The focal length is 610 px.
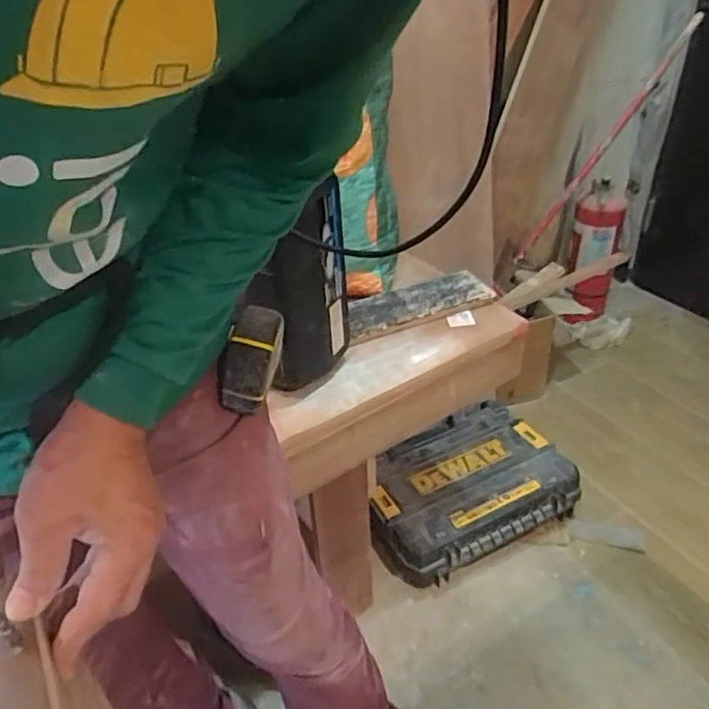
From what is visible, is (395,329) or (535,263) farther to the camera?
(535,263)

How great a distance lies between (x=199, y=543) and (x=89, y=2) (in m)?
0.47

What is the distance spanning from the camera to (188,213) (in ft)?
1.20

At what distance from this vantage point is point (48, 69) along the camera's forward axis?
0.17 m

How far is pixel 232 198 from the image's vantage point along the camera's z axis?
37.0 centimetres

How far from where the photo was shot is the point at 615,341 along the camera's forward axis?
1789 millimetres

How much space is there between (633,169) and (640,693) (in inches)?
54.77

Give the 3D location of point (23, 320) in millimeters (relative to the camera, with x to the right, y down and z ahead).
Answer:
(-181, -18, 332)

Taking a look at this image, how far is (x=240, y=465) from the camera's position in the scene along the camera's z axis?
515mm

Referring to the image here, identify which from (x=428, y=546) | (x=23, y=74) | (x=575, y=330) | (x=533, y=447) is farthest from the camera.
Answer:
(x=575, y=330)

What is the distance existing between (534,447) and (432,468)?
0.779ft

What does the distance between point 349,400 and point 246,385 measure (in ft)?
1.18

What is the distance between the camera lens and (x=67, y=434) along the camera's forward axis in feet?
1.17

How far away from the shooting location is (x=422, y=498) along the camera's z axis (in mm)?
1214

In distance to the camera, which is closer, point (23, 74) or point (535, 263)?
point (23, 74)

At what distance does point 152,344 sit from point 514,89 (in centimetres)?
128.5

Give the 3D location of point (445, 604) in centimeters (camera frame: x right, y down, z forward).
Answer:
(17.6, 48.1, 117.0)

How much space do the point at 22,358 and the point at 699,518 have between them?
1.40m

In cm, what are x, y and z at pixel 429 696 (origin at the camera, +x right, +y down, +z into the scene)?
(12.8, 58.4, 103.6)

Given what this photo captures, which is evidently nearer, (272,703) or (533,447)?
(272,703)

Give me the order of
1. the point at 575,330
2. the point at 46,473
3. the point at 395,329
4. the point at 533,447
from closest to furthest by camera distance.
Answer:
the point at 46,473 < the point at 395,329 < the point at 533,447 < the point at 575,330

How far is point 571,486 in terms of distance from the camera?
1.25 m

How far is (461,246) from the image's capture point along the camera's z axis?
1249 millimetres
